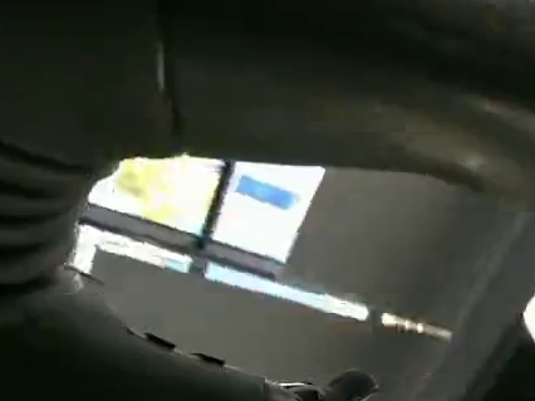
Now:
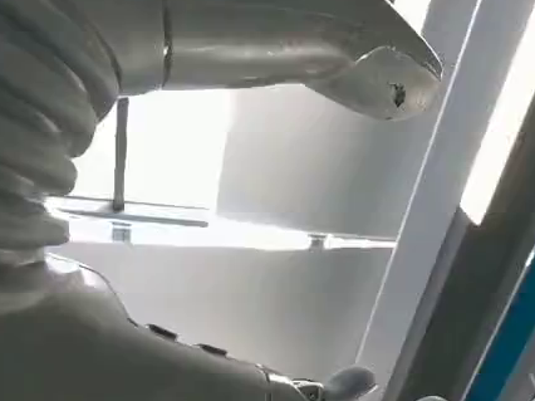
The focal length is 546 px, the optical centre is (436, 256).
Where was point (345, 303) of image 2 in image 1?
[387, 382]
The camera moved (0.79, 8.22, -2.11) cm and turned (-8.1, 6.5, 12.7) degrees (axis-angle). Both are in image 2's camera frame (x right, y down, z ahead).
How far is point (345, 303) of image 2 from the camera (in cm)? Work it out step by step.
In image 1: (387, 382)
Lens distortion: small
With the camera's turn undone = (387, 382) rotated by (8.1, -6.5, -12.7) degrees = (346, 319)
Parallax in y = 319 - 303 = 16 px
Pixels from centre = 319 - 256 = 63 px
Depth = (focal length * move down - pixels from centre * move ahead) / parallax = (546 * 8.22 - 63 * (-2.11)) / 16 = (4488.12 - (-132.93)) / 16 = 4621.05 / 16 = 288.8 cm
